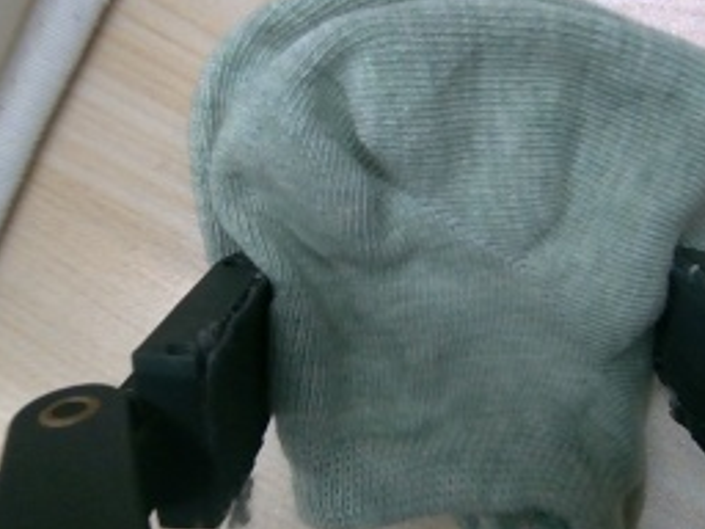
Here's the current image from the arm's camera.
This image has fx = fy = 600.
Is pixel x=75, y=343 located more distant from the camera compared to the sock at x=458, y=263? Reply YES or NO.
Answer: YES
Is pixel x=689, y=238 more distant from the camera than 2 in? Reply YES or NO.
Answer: YES
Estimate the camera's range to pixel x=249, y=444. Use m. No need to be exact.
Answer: ~0.08 m
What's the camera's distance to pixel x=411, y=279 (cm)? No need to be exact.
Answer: ~9 cm
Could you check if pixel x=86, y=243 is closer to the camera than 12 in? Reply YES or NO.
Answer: YES
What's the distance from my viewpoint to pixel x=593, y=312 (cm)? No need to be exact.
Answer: ~8 cm
